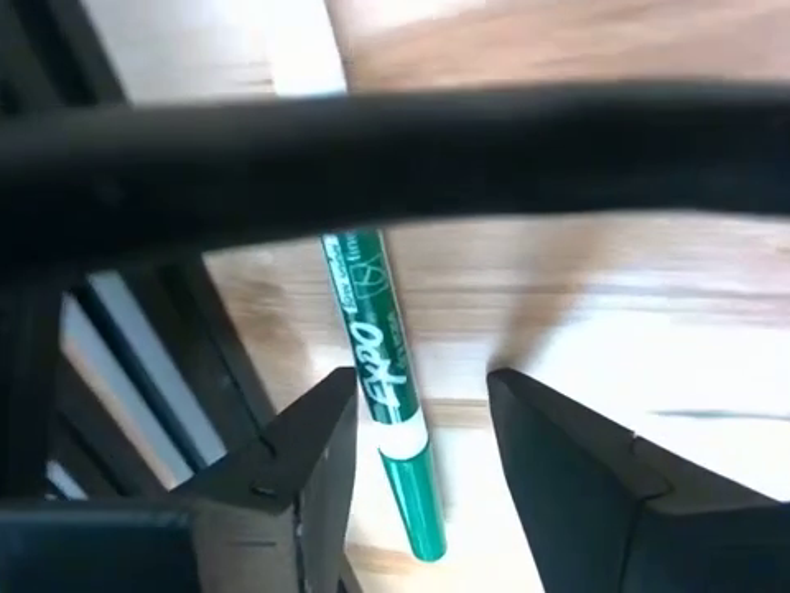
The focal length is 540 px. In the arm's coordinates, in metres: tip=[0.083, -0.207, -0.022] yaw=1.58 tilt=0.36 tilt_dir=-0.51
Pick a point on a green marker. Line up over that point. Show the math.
Green marker: pixel (384, 396)
Going straight down, the gripper lands at: (433, 394)
Gap right in the picture ≈ -0.009 m
Gap up in the picture ≈ 0.007 m
Picture right, in the arm's axes = (cos(yaw), sin(yaw)) = (cos(1.58), sin(1.58)) = (-0.009, 1.000)
Picture up, in the arm's axes = (-sin(yaw), cos(yaw)) = (-1.000, -0.009)
Move = gap right · picture right + gap up · picture up = -0.009 · (-0.009, 1.000) + 0.007 · (-1.000, -0.009) = (-0.007, -0.009) m
Target = tip + move = (0.083, -0.207) + (-0.007, -0.009) = (0.076, -0.216) m
Length of the move = √((-0.007)² + (-0.009)²) = 0.011 m
Lined up before moving (within 0.02 m)? 0.011 < 0.02, so yes
